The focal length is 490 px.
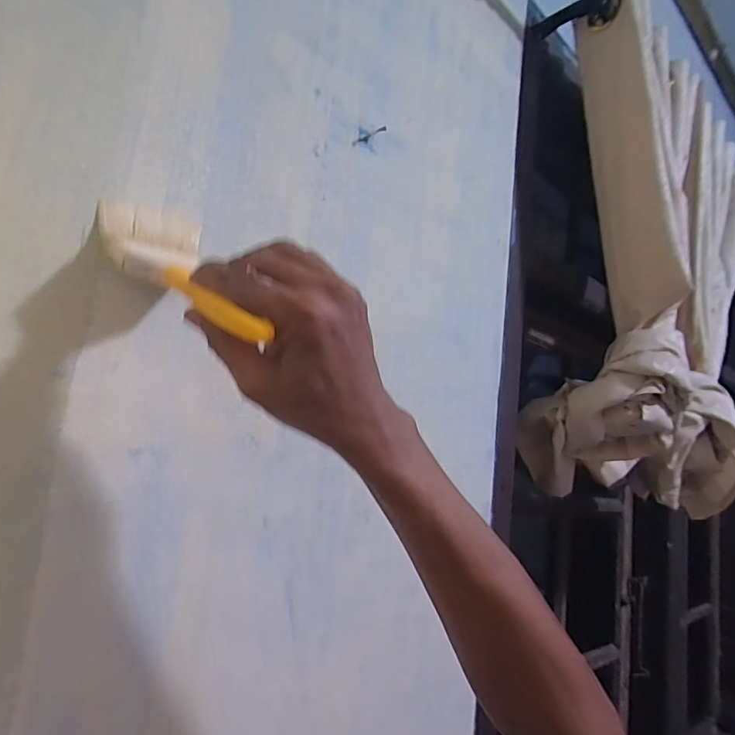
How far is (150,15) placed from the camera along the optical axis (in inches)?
14.95

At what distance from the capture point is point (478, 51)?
64.2cm

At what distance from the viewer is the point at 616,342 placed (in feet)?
2.134

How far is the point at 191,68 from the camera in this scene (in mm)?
397

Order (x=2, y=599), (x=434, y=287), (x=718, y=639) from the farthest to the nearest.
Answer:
(x=718, y=639), (x=434, y=287), (x=2, y=599)

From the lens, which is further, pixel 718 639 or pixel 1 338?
pixel 718 639

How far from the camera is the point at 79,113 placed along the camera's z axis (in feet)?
1.135

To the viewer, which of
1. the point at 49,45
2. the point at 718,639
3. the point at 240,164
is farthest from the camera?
the point at 718,639

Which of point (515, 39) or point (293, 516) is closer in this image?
point (293, 516)

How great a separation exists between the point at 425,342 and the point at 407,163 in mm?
196

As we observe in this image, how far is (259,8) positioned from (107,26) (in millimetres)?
142

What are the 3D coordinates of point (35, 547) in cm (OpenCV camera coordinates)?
(-20.8, 11.3, 31.2)

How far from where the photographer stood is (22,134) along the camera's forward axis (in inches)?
12.76

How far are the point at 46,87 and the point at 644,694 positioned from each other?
1237 mm

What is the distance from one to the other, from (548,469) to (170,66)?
0.614 m

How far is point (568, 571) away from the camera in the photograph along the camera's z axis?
84.9cm

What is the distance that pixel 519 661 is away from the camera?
27.0 centimetres

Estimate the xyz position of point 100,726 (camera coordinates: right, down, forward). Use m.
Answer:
(-0.177, 0.240, 0.326)

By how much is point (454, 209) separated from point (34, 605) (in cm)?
53.6

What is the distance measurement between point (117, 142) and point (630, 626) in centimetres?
111.0

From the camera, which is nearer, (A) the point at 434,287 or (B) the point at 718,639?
(A) the point at 434,287

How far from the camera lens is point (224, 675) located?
377mm

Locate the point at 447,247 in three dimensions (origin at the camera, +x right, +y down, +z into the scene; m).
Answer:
(0.094, -0.139, 0.572)
